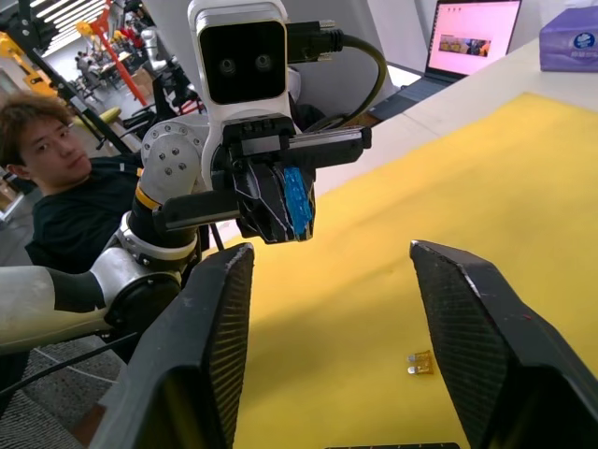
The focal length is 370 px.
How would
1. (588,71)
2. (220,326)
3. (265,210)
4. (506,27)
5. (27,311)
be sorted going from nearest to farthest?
(220,326)
(265,210)
(27,311)
(588,71)
(506,27)

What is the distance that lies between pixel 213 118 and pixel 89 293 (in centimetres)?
17.8

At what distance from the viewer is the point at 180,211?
18.7cm

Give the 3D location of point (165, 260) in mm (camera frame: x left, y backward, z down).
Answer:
(112, -312, 32)

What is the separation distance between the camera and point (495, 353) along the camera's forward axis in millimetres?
60

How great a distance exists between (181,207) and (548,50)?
1.873 feet

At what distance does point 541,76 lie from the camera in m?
0.516

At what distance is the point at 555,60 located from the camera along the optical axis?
0.500 m

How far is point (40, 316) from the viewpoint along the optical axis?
0.250 metres

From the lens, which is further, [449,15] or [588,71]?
[449,15]

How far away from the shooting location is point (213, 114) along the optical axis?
0.193 m

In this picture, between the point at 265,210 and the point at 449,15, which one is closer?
the point at 265,210

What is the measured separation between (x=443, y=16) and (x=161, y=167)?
1.012 metres

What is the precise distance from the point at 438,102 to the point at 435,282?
0.578 meters

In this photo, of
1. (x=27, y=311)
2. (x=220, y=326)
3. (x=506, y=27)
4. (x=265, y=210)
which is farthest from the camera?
(x=506, y=27)

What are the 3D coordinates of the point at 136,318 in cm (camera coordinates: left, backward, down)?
(12.7, -28.9, 7.6)

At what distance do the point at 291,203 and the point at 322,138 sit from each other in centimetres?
4.6

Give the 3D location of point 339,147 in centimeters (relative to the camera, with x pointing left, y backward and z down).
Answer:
(-2.3, -19.1, -4.0)

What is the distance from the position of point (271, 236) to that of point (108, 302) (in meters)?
0.183

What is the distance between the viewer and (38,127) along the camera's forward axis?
2.801ft

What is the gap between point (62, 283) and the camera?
265 millimetres

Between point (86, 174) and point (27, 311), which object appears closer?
point (27, 311)

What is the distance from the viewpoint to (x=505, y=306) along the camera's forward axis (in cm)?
6.4
